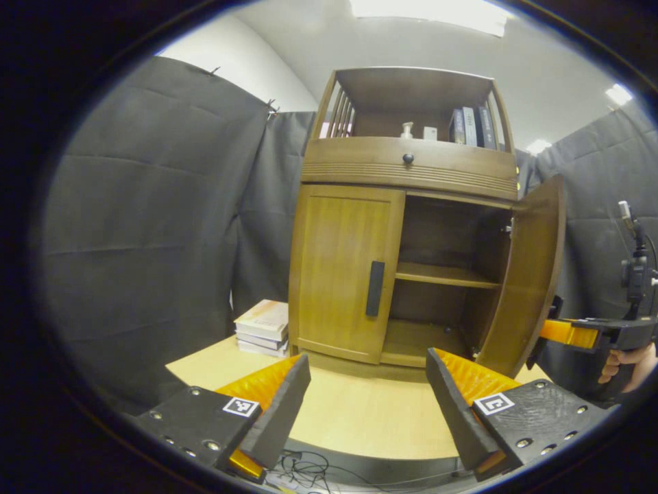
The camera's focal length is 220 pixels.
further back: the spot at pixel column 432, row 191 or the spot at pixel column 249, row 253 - the spot at pixel column 249, row 253
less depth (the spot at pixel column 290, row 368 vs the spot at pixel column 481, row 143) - the spot at pixel column 290, row 368
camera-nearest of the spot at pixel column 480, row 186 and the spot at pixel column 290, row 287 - the spot at pixel column 480, row 186
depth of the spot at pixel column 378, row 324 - 54 cm
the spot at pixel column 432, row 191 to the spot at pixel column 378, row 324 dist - 42 cm
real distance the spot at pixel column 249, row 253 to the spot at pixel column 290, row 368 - 119 cm
